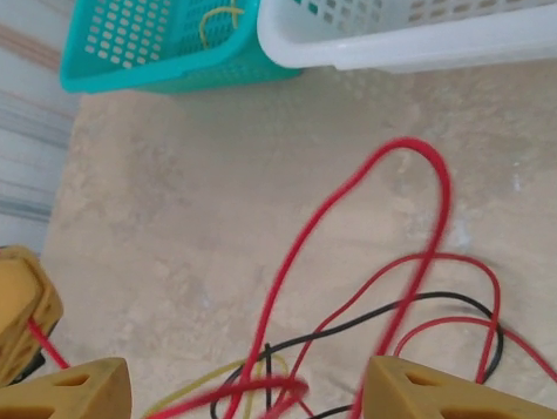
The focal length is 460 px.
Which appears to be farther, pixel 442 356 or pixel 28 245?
pixel 28 245

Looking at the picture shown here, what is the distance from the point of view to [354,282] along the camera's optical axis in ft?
1.073

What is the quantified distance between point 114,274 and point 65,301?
10.7cm

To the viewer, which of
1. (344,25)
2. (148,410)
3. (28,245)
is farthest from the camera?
(28,245)

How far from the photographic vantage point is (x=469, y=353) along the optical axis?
0.900 ft

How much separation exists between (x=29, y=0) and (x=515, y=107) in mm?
646

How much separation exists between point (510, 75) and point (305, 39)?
0.128 m

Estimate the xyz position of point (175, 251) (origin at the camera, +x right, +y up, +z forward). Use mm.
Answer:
(-101, -41, 446)

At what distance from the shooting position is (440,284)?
0.292m

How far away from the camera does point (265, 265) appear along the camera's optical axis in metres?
0.377

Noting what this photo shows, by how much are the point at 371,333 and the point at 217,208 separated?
18.2 cm

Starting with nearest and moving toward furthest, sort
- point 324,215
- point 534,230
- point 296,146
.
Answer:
1. point 534,230
2. point 324,215
3. point 296,146

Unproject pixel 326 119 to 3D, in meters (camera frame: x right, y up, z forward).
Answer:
(0.037, 0.071, 0.370)

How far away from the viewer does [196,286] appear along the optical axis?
1.377 ft

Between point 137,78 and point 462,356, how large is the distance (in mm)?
300

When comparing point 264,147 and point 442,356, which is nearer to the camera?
point 442,356

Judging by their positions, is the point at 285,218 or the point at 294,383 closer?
the point at 294,383

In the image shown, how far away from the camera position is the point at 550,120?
27.5 centimetres

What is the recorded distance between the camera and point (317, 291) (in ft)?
1.125

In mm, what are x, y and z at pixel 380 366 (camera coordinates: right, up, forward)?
(19, -29, 86)

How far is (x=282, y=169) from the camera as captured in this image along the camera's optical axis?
1.269 ft

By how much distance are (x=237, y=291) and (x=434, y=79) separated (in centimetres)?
22.2

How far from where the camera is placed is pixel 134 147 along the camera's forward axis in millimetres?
528
